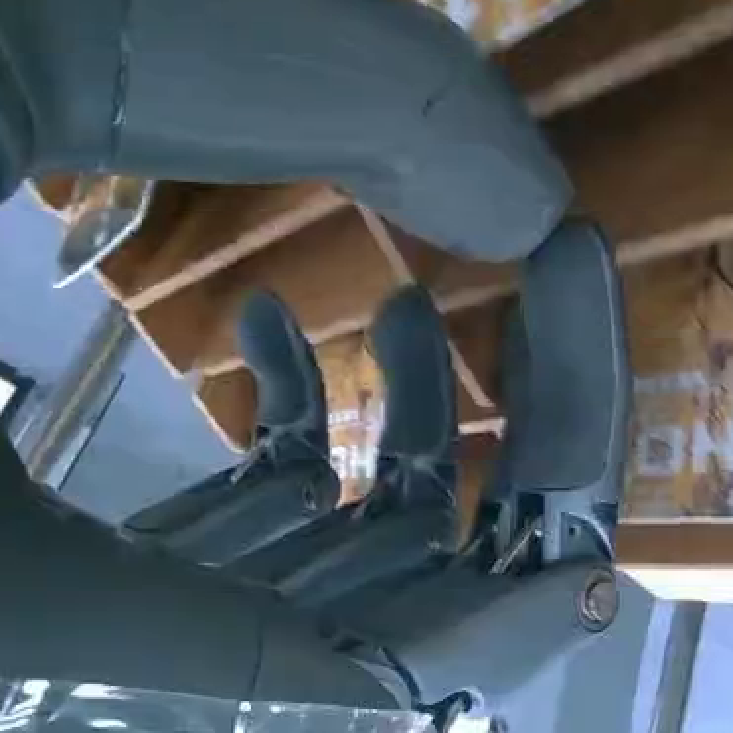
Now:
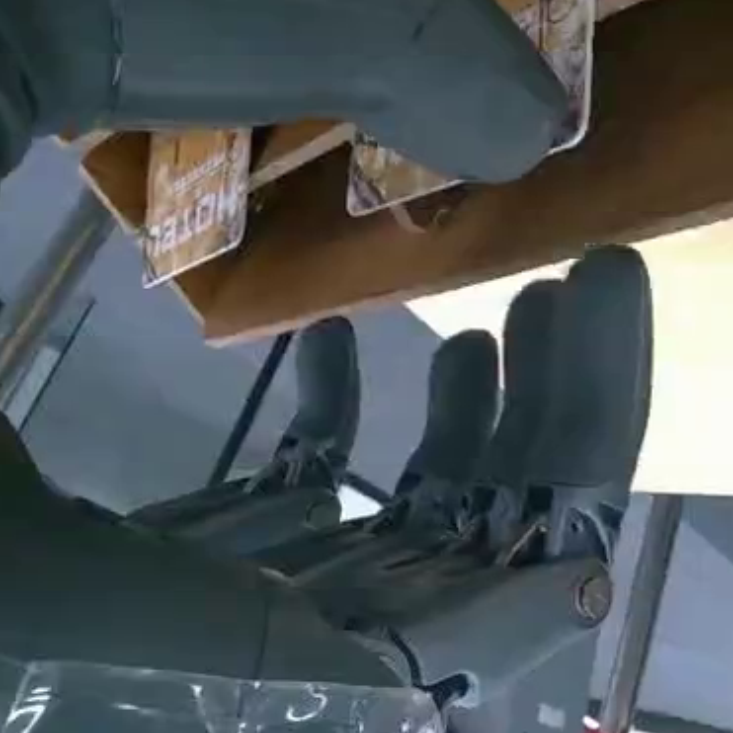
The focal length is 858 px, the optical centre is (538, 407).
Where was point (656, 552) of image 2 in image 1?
[688, 622]
